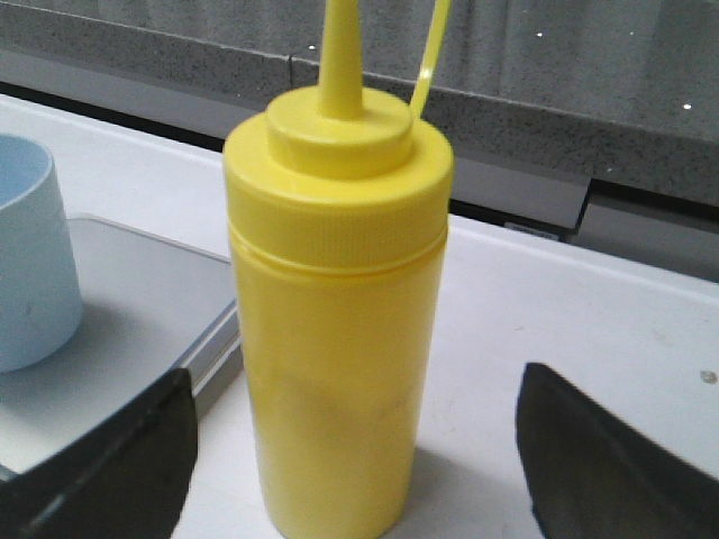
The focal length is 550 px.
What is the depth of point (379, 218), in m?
0.126
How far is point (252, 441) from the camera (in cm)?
25.7
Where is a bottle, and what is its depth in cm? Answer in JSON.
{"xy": [338, 179], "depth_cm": 12.9}
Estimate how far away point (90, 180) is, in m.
0.443
